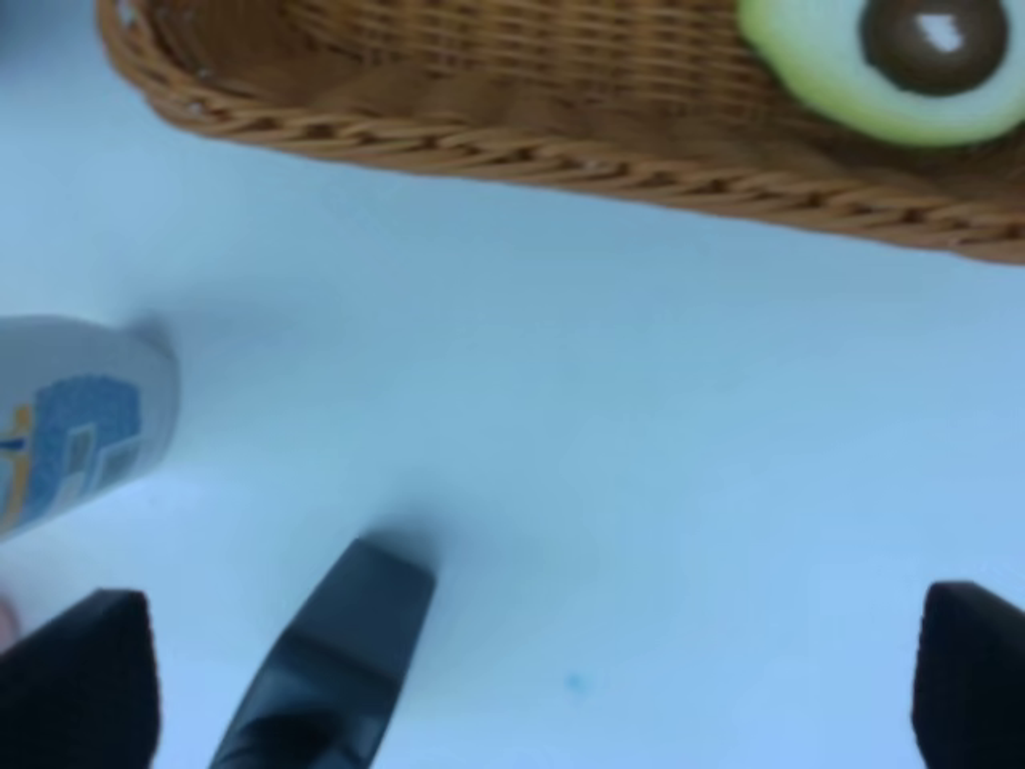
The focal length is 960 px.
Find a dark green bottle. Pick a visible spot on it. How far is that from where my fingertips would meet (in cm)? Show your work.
Where the fingertips would meet: pixel (548, 638), depth: about 12.0 cm
Dark green bottle: pixel (327, 673), depth: about 24.0 cm
Ahead = object depth - fingertip depth = 24.0 - 12.0 = 12.0 cm
Right of the fingertips: about -5.0 cm
Down from the fingertips: about 3.9 cm
Straight-line distance = sqrt(ahead^2 + right^2 + down^2) = sqrt(12.0^2 + (-5.0)^2 + 3.9^2) = 13.6 cm
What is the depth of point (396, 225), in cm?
32.5
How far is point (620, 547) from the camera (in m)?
0.332
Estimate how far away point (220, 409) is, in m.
0.332
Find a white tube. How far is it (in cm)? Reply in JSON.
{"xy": [72, 425], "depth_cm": 25.8}
